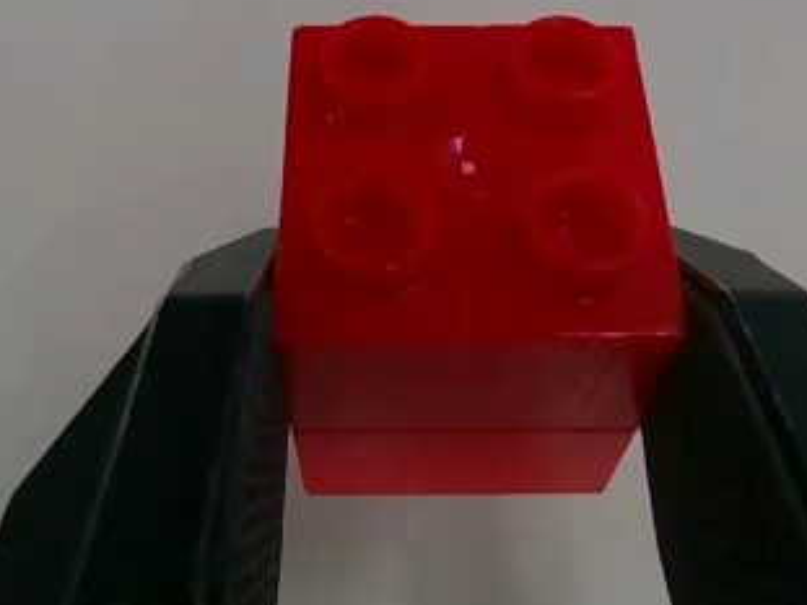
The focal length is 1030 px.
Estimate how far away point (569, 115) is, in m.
0.085
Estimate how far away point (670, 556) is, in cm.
8.0
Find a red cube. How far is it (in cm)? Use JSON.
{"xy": [478, 297], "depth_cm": 7.7}
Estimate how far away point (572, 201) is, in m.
0.078
